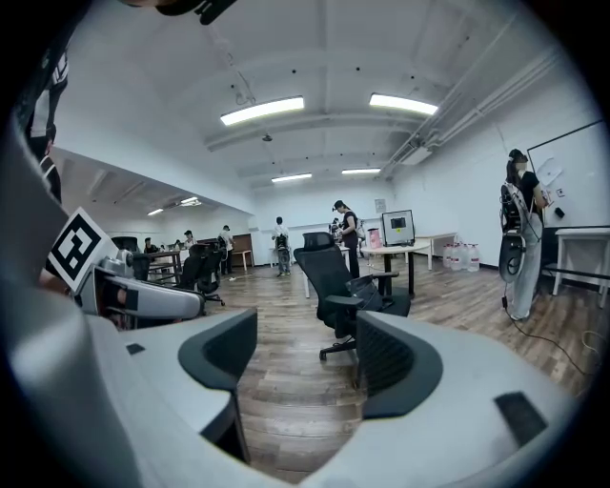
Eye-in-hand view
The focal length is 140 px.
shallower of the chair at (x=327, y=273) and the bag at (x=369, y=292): the bag
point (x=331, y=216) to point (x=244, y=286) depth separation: 7.5 ft
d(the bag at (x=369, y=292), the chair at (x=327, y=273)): 1.3 ft
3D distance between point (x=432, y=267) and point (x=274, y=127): 16.0 ft
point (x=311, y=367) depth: 3.0 ft
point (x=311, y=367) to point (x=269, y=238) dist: 16.8 ft
